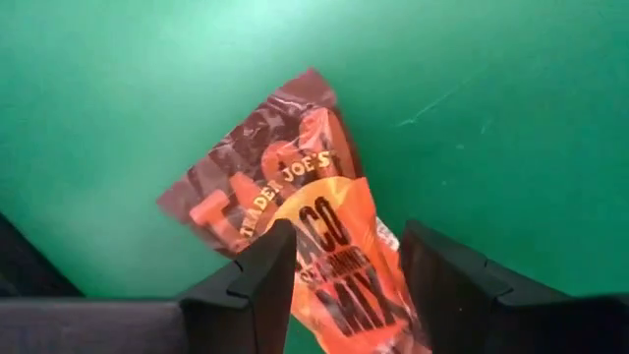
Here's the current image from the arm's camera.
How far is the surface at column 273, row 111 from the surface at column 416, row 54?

Approximately 2.3 inches.

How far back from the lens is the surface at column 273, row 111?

Approximately 4.7 inches.

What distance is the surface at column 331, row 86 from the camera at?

Approximately 4.9 inches.

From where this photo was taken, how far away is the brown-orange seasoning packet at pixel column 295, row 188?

Approximately 4.7 inches.

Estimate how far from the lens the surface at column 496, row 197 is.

Approximately 5.6 inches.

